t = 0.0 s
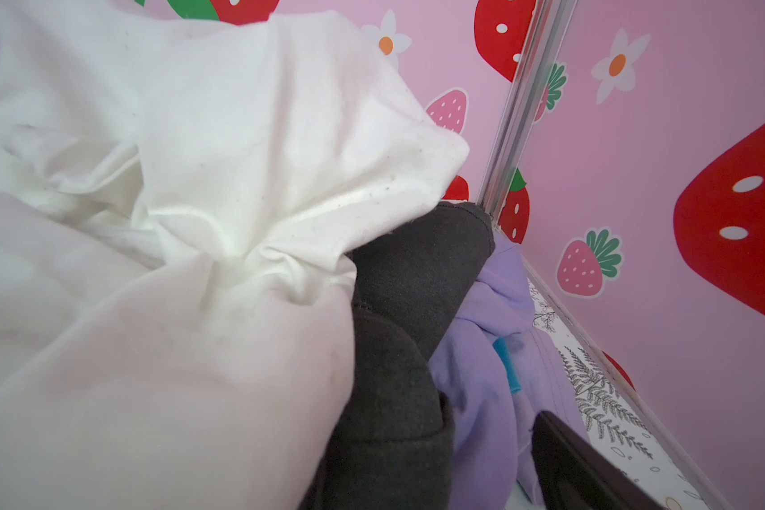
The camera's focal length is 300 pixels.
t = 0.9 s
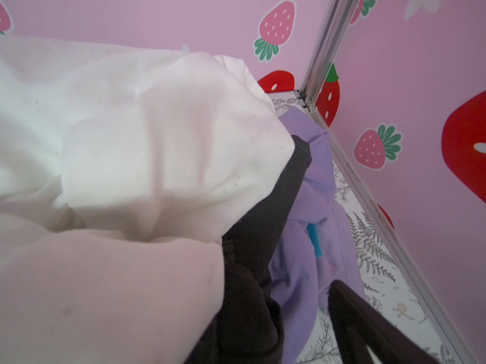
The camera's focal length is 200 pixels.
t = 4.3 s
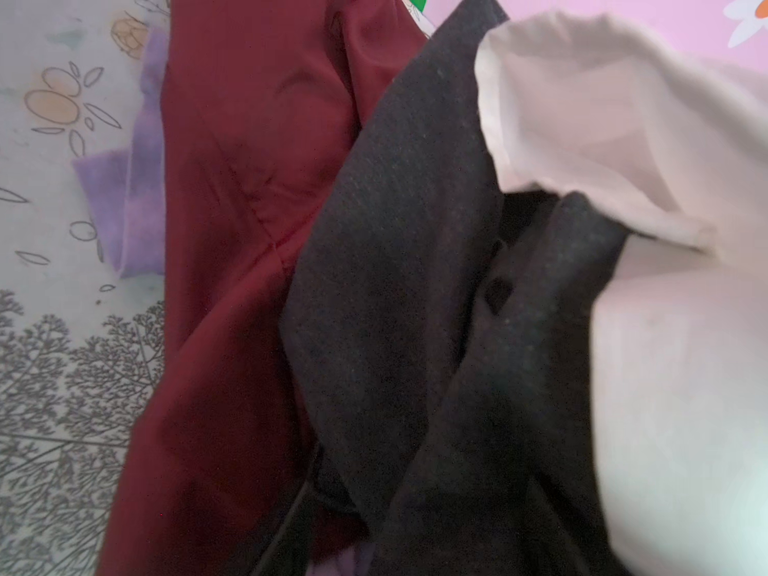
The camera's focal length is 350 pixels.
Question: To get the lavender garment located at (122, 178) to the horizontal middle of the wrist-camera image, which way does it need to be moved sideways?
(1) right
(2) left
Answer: 1

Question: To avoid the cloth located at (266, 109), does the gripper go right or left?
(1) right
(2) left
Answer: 1

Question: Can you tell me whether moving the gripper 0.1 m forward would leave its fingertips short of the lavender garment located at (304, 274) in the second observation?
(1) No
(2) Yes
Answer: 1

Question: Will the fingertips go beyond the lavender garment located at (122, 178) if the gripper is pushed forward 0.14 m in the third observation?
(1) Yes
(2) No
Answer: 1

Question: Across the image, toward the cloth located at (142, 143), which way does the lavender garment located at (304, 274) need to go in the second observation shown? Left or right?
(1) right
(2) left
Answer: 2

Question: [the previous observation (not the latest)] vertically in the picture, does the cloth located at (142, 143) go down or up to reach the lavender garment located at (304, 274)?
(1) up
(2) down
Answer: 2

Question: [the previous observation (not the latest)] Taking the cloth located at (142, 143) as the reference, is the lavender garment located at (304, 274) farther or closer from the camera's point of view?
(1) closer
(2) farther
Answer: 2

